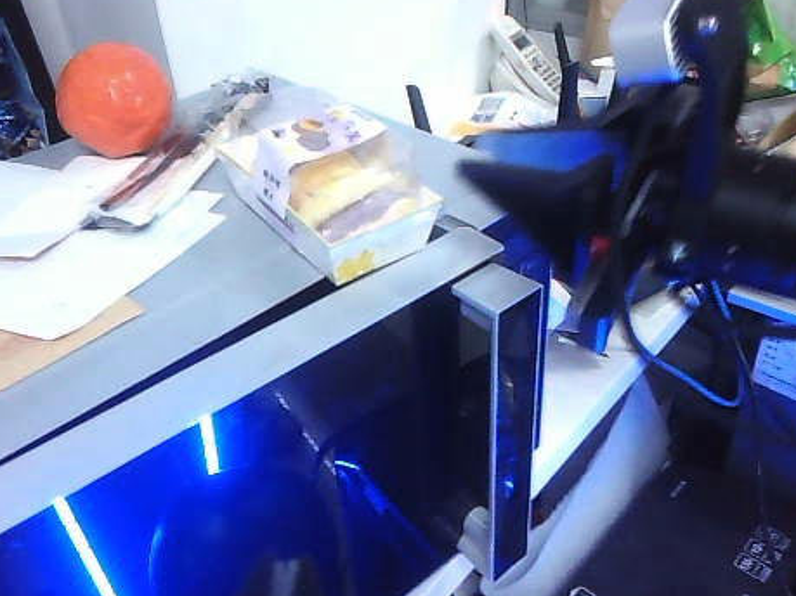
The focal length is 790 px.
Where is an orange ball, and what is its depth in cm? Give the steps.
Location: (113, 89)
Edges: (56, 100), (170, 100)
Size in the image = 170 - 56 = 114 px
Physical size ≈ 7.5 cm
Depth = focal length * physical size / size in the image = 790 * 7.5 / 114 = 52.0 cm
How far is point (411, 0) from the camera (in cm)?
103.8
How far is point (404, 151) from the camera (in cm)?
44.3
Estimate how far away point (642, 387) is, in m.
0.878
